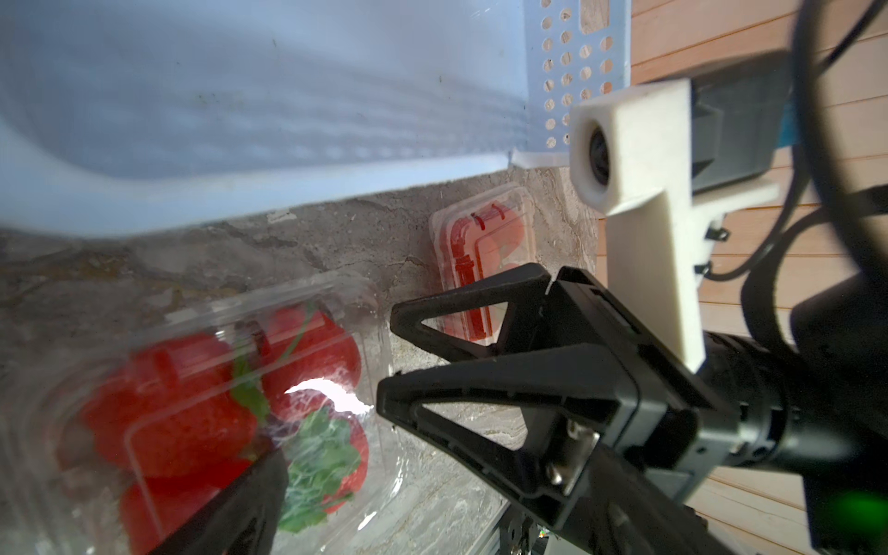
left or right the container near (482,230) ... right
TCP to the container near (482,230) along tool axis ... 115 millimeters
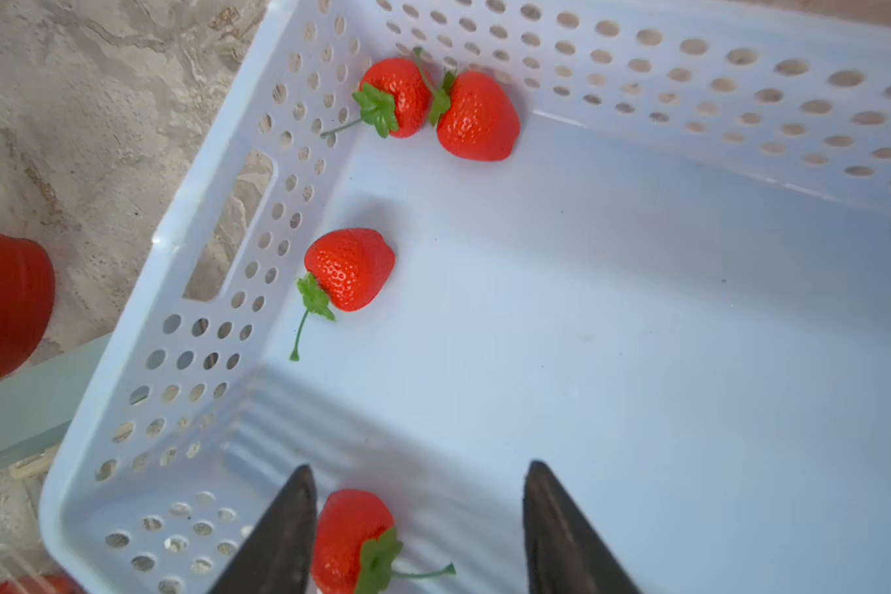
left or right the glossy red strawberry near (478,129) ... right
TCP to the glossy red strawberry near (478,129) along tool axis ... 151 millimeters
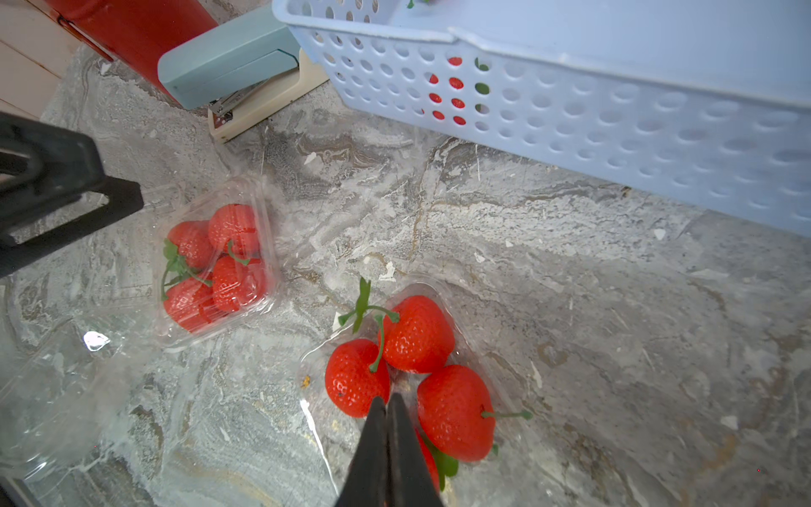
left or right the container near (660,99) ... right
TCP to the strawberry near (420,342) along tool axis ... 52 millimeters
